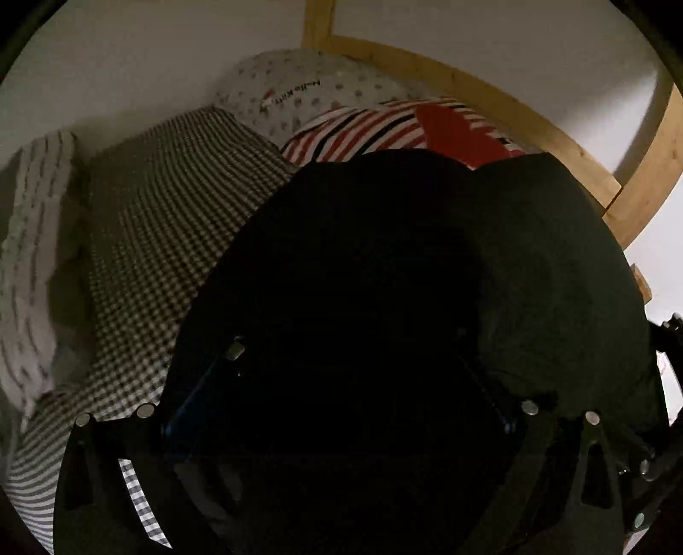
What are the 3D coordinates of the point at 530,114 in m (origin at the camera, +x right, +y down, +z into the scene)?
(0.429, -0.375, 0.380)

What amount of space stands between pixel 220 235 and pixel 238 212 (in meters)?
0.05

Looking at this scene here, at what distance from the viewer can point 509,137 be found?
446 mm

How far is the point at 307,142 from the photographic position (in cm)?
44.9

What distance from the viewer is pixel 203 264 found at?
0.35m

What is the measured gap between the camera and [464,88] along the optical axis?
18.29 inches

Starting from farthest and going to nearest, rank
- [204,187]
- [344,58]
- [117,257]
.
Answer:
1. [344,58]
2. [204,187]
3. [117,257]

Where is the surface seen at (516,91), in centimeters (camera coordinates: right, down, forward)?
(40.7, -43.8, 37.8)

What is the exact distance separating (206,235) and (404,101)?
19.84 inches

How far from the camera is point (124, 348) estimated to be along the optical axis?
26.3cm

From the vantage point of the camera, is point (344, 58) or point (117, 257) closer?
point (117, 257)

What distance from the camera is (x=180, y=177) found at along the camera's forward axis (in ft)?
1.47

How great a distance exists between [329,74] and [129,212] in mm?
553

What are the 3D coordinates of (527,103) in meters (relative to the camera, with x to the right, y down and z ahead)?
(0.425, -0.402, 0.373)

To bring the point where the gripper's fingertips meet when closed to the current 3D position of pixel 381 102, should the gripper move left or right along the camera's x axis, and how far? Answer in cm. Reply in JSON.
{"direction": "right", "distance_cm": 9.1}

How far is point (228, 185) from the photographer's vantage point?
441mm

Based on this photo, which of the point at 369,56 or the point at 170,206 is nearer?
the point at 170,206

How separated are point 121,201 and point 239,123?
0.37 m

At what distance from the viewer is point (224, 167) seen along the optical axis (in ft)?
1.55

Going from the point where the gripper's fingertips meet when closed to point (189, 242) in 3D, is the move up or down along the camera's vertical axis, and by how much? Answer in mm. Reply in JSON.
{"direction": "up", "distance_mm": 97}

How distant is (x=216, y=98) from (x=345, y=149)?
58.6 centimetres

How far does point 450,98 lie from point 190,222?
2.157ft

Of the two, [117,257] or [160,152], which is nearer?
[117,257]

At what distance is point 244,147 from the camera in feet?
1.69

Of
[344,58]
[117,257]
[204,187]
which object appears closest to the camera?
[117,257]

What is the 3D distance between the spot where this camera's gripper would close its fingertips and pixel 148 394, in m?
0.28

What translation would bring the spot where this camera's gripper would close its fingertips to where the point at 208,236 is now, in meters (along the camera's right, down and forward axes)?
(-0.207, -0.106, 0.246)
